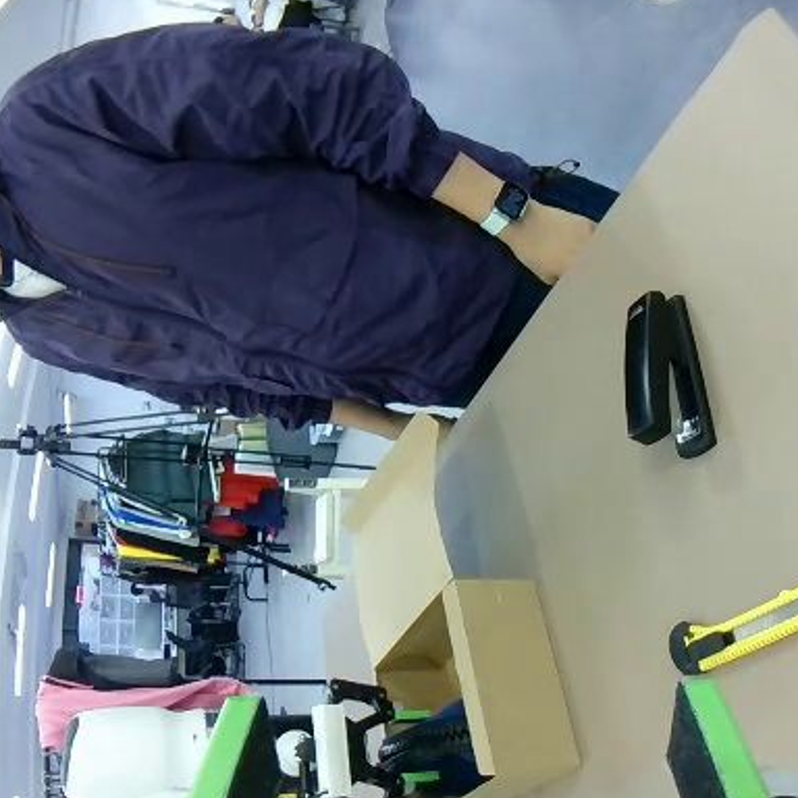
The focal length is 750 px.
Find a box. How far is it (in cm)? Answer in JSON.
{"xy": [512, 693], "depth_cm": 62.4}
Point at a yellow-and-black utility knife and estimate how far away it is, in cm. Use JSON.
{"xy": [755, 626], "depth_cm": 44.4}
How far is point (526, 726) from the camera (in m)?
0.613
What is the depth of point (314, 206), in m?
0.698
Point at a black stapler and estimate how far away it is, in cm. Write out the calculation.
Location: (668, 373)
Opposite edges: (641, 297), (676, 452)
Size in the image = √((676 - 641)² + (452 - 297)²) = 159 px
True size ≈ 11.5 cm
Distance = focal length · true size / size in the image = 750 · 11.5 / 159 = 54.2 cm
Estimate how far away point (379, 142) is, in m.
0.658
